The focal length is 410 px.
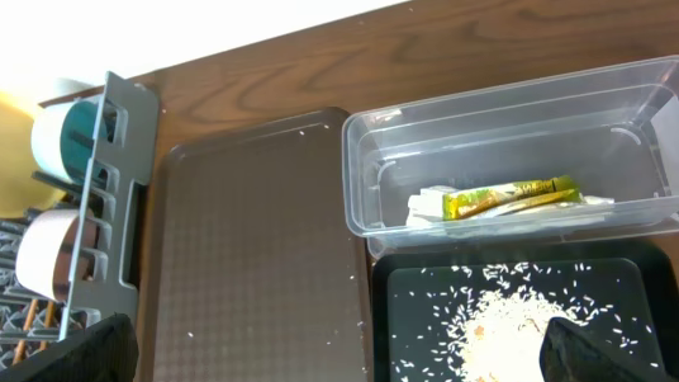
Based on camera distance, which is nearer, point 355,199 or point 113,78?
point 355,199

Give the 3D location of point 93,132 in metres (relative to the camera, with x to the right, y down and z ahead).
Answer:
(-0.337, -0.080, 0.556)

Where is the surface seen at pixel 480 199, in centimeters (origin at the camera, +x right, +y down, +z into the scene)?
(14.4, 0.9, 42.2)

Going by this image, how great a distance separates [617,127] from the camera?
0.445 meters

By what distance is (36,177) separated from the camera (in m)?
0.551

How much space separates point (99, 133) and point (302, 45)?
310 mm

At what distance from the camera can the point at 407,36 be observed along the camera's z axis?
573 mm

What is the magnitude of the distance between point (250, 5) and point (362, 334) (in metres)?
0.468

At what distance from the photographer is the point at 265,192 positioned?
54.7 centimetres

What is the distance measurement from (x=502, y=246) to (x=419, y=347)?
0.449ft

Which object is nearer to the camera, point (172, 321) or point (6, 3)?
point (172, 321)

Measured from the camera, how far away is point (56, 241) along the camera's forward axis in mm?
463

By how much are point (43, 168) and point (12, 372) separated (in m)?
0.587

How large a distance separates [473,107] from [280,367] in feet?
1.159

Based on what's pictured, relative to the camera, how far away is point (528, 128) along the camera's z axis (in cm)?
46.3

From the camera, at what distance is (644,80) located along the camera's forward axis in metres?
0.387

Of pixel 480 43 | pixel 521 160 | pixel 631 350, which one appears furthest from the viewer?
pixel 480 43

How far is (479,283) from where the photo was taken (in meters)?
0.431

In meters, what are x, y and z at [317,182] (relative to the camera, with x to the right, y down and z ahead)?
(-0.029, -0.011, 0.530)

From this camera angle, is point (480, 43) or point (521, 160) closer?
point (521, 160)

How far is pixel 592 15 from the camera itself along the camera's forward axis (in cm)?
50.7

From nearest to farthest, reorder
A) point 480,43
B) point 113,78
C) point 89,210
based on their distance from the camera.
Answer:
point 89,210 → point 480,43 → point 113,78

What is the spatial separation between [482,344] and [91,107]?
1.866ft
